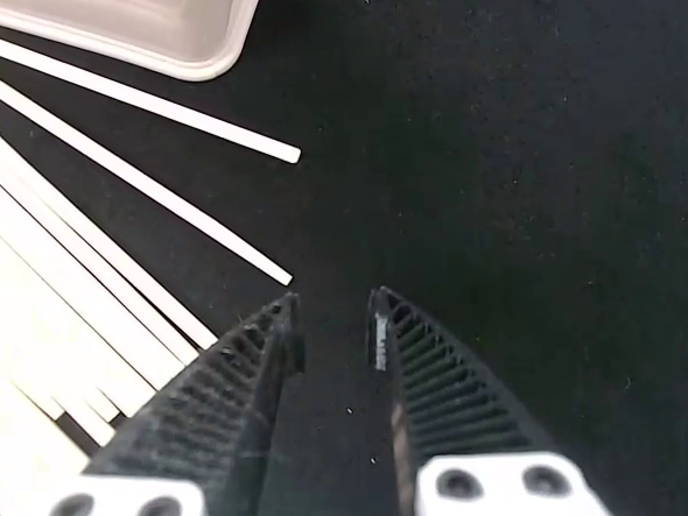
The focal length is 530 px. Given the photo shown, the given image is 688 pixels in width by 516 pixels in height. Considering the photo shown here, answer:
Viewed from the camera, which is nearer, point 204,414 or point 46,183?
point 204,414

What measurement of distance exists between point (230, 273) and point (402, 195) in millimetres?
70

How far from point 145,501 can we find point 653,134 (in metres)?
0.23

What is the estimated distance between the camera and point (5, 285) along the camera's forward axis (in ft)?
0.58

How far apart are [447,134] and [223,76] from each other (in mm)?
89

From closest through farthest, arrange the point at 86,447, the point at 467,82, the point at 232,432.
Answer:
1. the point at 232,432
2. the point at 86,447
3. the point at 467,82

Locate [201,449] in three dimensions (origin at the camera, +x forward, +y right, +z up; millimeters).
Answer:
(87, -23, -31)

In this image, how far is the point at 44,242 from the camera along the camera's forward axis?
18.1 cm

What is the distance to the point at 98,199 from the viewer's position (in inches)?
7.35

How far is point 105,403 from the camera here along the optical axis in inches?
6.86

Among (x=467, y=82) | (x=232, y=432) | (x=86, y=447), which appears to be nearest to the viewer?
(x=232, y=432)

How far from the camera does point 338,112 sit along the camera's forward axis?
0.667 feet

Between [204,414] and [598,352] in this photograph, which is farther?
[598,352]

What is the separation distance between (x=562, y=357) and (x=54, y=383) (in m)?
0.17

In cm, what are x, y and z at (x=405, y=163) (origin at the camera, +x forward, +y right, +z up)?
(20.2, 2.3, 3.6)

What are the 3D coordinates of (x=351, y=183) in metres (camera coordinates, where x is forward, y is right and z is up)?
(0.198, 0.003, 0.028)

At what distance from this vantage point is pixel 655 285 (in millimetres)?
203

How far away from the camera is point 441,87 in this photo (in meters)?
0.21

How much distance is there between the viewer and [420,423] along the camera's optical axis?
0.10 metres

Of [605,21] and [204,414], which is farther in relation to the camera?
[605,21]

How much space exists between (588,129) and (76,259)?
0.655ft

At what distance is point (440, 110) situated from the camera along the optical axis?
8.20 inches

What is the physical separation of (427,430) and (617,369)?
13.3 cm
